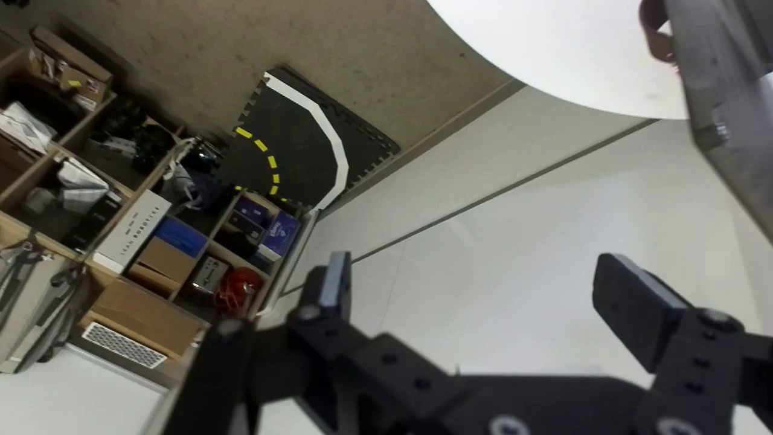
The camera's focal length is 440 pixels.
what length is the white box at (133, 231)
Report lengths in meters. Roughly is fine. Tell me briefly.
Best guess, 0.4 m.

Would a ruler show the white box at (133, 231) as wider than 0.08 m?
yes

